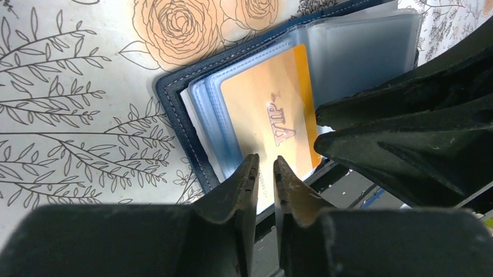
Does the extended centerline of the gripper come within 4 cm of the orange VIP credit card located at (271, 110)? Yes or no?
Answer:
yes
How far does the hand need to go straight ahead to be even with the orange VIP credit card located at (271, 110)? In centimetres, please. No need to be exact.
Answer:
The orange VIP credit card located at (271, 110): 2 cm.
